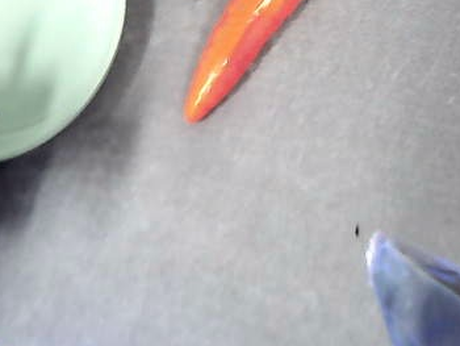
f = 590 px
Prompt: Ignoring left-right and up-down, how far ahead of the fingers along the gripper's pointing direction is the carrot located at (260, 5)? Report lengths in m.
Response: I'd say 0.235 m.

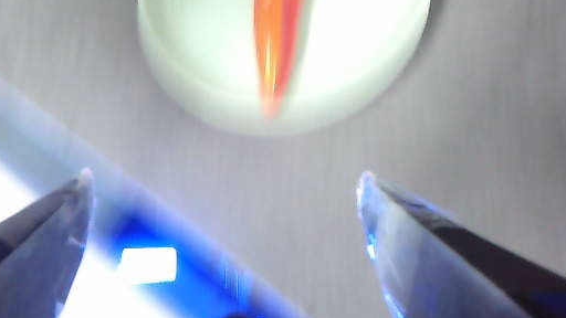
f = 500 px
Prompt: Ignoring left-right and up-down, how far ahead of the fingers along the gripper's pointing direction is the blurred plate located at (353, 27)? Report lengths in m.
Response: I'd say 0.214 m.

